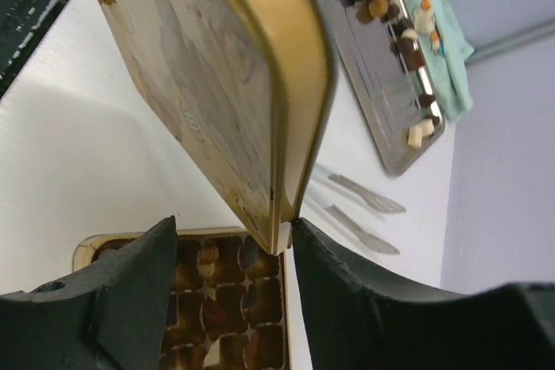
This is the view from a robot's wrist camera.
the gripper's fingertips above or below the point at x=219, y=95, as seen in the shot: Below.
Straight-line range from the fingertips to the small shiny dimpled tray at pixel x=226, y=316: 0.166 m.
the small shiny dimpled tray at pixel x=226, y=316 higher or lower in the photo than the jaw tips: Lower.
